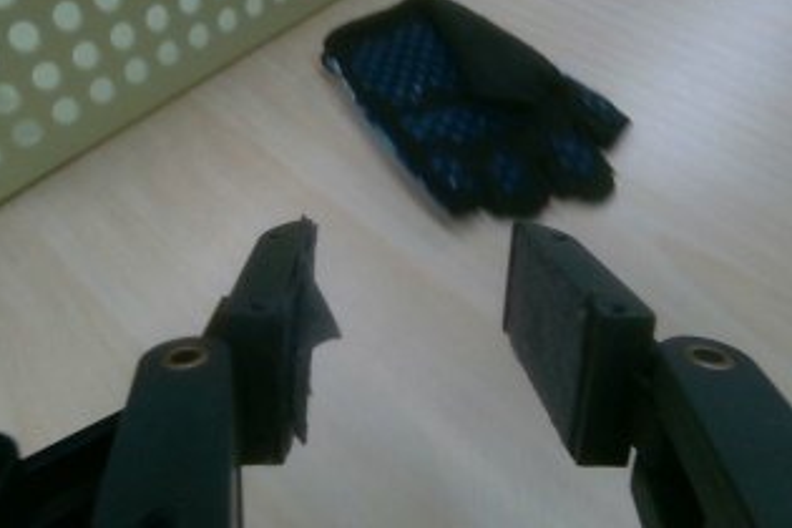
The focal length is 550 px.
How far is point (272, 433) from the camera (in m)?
0.074
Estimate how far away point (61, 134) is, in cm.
20.0
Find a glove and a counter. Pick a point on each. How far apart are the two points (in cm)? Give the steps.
Glove: pixel (476, 101), depth ≈ 22.0 cm
Counter: pixel (737, 114), depth ≈ 22.7 cm
Difference in the image plane ≈ 11.2 cm
Depth difference = 22.7 - 22.0 = 0.7 cm
Distance = sqrt(difference in the image plane^2 + depth difference^2) = sqrt(11.2^2 + 0.7^2) = 11.2 cm
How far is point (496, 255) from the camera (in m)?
0.187
